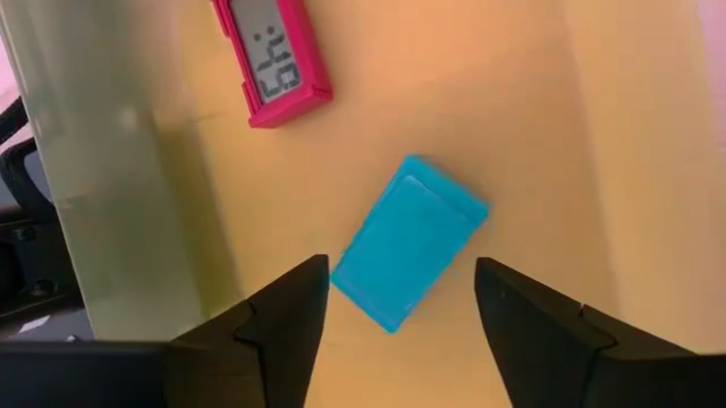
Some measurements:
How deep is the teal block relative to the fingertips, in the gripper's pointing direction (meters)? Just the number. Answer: 0.025
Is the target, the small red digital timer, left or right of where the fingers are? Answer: left
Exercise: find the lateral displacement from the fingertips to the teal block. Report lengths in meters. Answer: 0.006 to the right
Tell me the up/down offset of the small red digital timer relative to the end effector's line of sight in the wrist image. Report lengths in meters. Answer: 0.062 up
